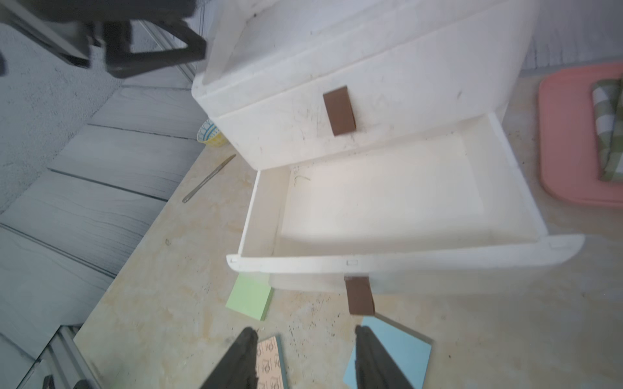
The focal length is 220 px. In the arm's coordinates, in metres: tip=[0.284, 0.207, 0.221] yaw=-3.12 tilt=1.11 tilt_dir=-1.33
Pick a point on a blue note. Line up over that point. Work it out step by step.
Blue note: at (401, 350)
Spot straight below the gripper: (386, 351)
Offset right in the picture ≈ 0.017 m
Offset up in the picture ≈ 0.001 m
Picture right, in the arm's axes = (cos(yaw), sin(yaw)) = (cos(-3.12), sin(-3.12)) = (-1.000, -0.022)
Picture up, in the arm's axes = (-sin(yaw), cos(yaw)) = (0.022, -1.000)
Move = offset right × picture right + offset up × picture up = 0.017 × (-1.000, -0.022) + 0.001 × (0.022, -1.000) = (-0.017, -0.001) m
Target = tip + move = (0.284, 0.207) + (-0.017, -0.001) = (0.267, 0.206) m
Length of the move = √((-0.017)² + (-0.001)²) = 0.017 m
Lined up to begin with (within 0.02 m)? 0.017 < 0.02, so yes
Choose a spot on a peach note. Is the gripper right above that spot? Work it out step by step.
Peach note: at (269, 357)
Spot straight below the gripper: (386, 351)
Offset right in the picture ≈ -0.153 m
Offset up in the picture ≈ -0.005 m
Picture right, in the arm's axes = (cos(yaw), sin(yaw)) = (cos(-3.12), sin(-3.12)) = (-1.000, -0.022)
Picture up, in the arm's axes = (-sin(yaw), cos(yaw)) = (0.022, -1.000)
Move = offset right × picture right + offset up × picture up = -0.153 × (-1.000, -0.022) + (-0.005) × (0.022, -1.000) = (0.153, 0.008) m
Target = tip + move = (0.284, 0.207) + (0.153, 0.008) = (0.437, 0.215) m
Length of the move = √(0.153² + 0.008²) = 0.153 m
Lined up (within 0.02 m)? 0.153 ≥ 0.02, so no
